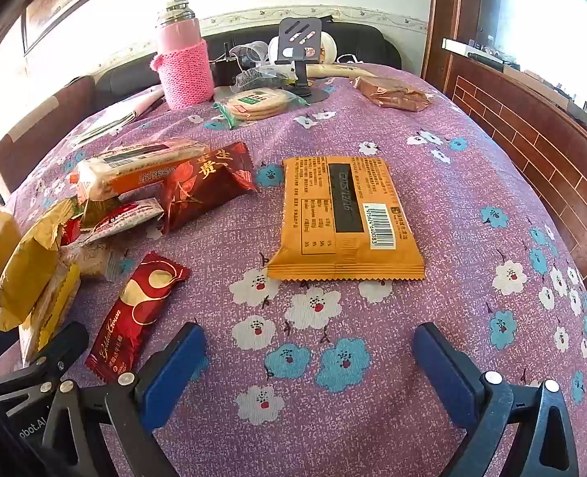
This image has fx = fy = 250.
sensor-to-spot at (207,179) distance: 15 cm
sensor-to-spot at (161,388) distance: 6 cm
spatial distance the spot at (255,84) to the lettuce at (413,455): no lettuce in this image
point-to-point distance the orange pack at (344,217)–the spot at (503,180): 17 cm
